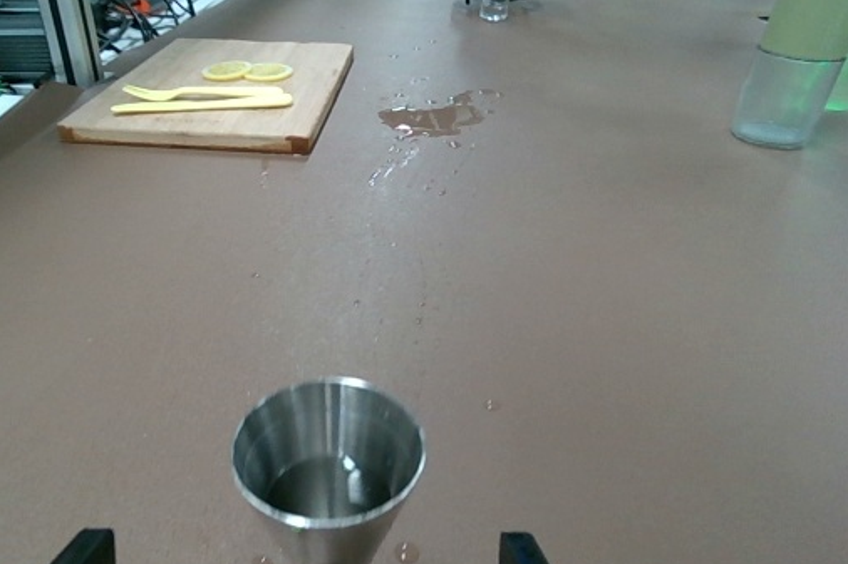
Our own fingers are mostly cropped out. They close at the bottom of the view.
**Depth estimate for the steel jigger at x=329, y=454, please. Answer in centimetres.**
~18.2 cm

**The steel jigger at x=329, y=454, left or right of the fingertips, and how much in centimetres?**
Right by 0.4 cm

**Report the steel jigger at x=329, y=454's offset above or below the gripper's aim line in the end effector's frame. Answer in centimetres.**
Up by 1.7 cm

